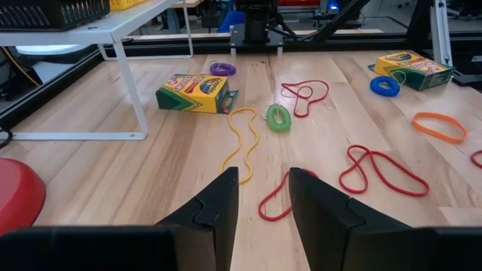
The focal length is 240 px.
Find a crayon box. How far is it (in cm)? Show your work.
Pixel: (193, 92)
Opposite edges: (157, 90), (232, 95)
Apparent size = sqrt((232 - 157)^2 + (95 - 90)^2) = 75 px
Actual size ≈ 11.8 cm
Depth = focal length * actual size / apparent size = 240 * 11.8 / 75 = 37.8 cm
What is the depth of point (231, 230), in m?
0.09
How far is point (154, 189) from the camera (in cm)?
25.4
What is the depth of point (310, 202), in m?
0.08
